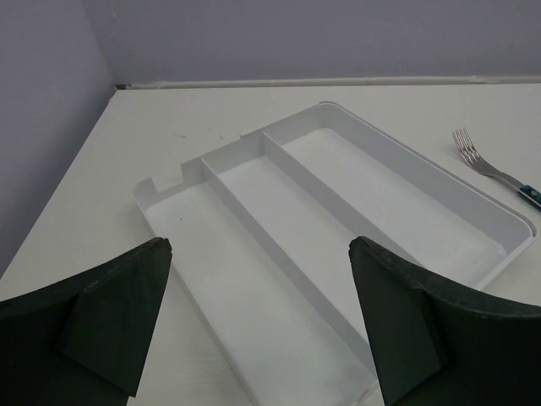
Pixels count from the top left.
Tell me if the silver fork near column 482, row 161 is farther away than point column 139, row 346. yes
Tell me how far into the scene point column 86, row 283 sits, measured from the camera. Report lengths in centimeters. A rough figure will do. Approximately 9cm.
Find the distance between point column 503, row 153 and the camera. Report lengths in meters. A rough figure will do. About 0.40m from the camera.
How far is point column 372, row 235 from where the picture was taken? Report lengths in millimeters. Depth: 300mm.
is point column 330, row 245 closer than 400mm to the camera yes
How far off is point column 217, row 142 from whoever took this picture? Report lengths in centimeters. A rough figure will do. About 43cm.
